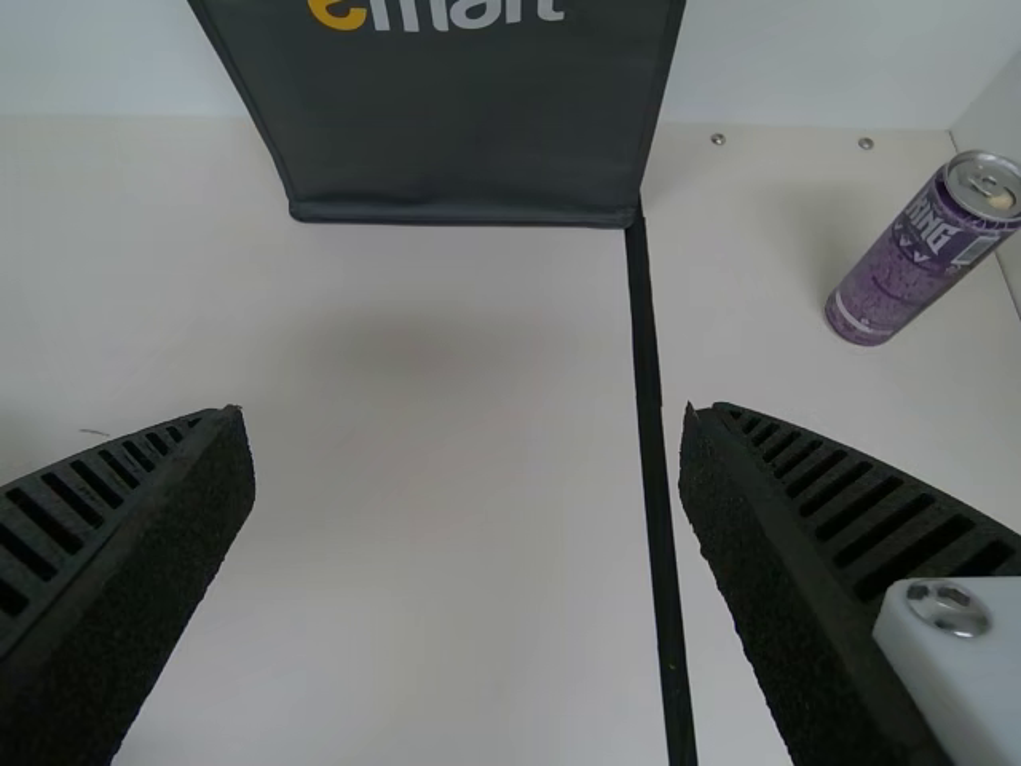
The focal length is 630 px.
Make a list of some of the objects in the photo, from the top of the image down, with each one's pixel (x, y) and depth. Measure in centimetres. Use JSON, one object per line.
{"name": "black emart bag", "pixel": [511, 112], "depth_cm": 43.9}
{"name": "purple soda can", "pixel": [970, 206], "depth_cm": 36.2}

